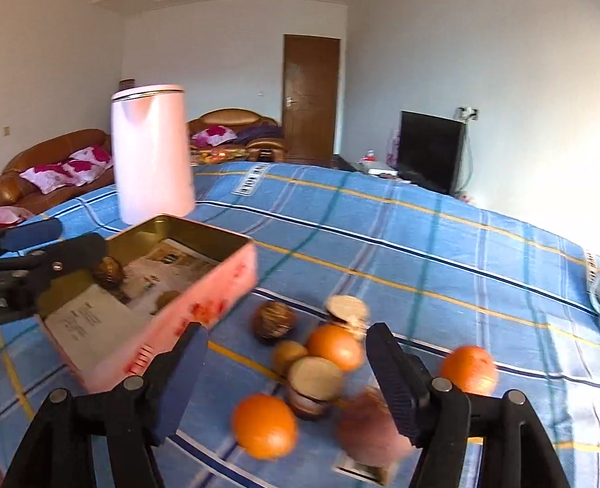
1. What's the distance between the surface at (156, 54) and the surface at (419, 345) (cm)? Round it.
approx 477 centimeters
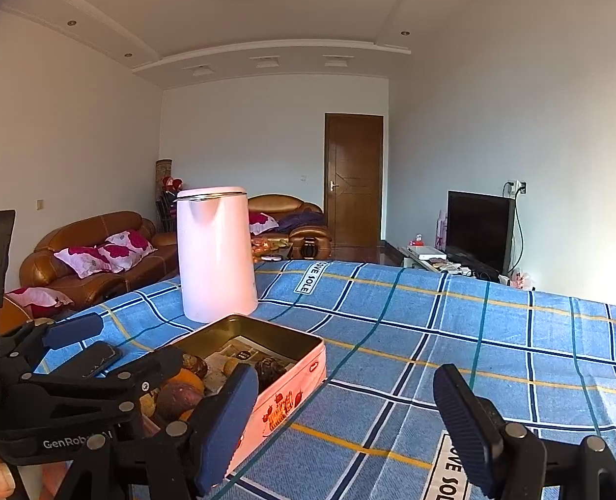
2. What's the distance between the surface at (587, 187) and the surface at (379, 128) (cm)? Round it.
approx 370 centimeters
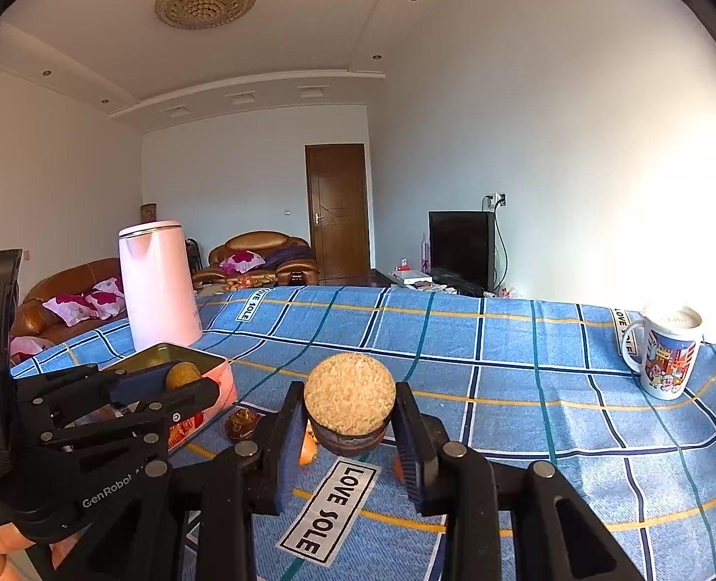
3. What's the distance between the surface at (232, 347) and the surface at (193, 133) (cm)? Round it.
approx 464 centimeters
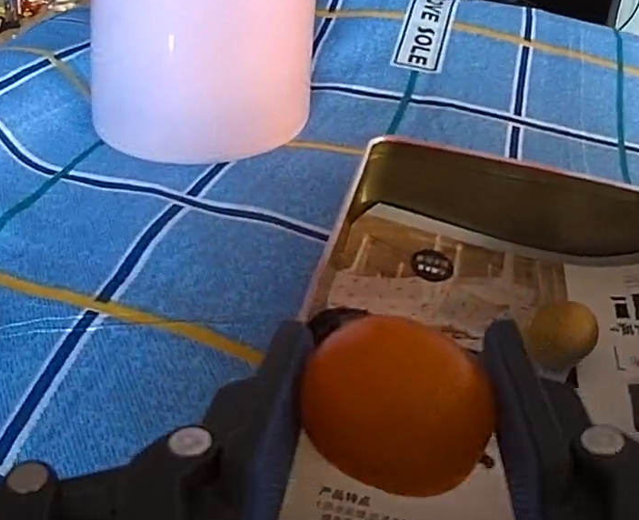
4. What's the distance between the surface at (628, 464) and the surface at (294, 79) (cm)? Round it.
approx 28 centimeters
